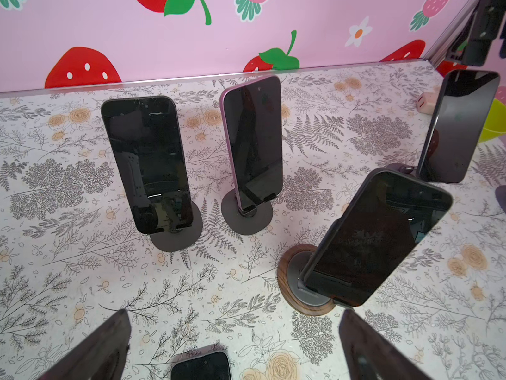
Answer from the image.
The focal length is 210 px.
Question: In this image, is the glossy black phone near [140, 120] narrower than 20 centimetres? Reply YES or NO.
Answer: YES

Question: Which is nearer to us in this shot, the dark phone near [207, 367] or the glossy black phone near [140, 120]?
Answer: glossy black phone

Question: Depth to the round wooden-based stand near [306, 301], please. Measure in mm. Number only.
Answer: 293

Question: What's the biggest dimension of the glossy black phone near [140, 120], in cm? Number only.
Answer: 14.6

